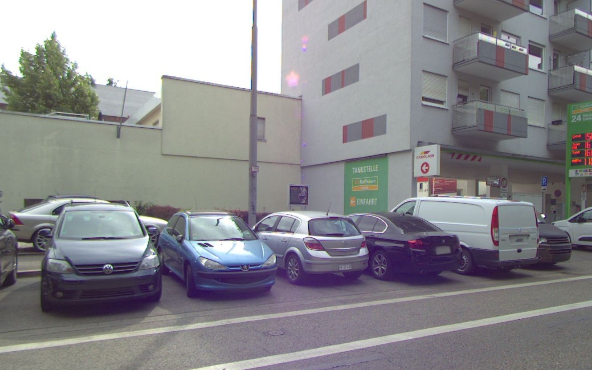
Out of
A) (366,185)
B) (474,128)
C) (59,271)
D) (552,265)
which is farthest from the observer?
(366,185)

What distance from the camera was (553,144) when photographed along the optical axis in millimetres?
23848

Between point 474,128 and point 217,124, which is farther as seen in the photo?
point 217,124

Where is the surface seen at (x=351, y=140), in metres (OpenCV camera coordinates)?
(2.79, -2.16, 22.04)

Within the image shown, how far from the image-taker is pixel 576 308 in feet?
22.2

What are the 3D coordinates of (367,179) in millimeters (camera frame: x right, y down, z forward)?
(3409, -233, 21011)

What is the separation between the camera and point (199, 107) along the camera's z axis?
23730 millimetres

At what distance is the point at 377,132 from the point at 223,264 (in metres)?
14.3

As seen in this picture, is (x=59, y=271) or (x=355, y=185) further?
(x=355, y=185)

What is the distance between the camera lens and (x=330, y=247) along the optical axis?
8859 millimetres

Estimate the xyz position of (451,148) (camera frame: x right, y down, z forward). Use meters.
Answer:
(7.00, -1.56, 19.70)

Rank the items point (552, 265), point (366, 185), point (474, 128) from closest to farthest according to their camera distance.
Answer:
point (552, 265)
point (474, 128)
point (366, 185)

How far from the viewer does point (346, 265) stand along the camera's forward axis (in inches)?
350

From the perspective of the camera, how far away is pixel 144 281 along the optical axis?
6626 millimetres

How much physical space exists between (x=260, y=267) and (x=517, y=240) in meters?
6.76

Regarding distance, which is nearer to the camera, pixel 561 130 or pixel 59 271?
pixel 59 271

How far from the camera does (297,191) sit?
17.3 metres

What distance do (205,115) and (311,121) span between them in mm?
5952

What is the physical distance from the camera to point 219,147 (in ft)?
79.4

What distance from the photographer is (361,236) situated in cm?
946

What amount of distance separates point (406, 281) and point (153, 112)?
2271cm

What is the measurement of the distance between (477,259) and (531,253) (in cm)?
161

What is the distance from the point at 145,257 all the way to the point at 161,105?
16996 millimetres
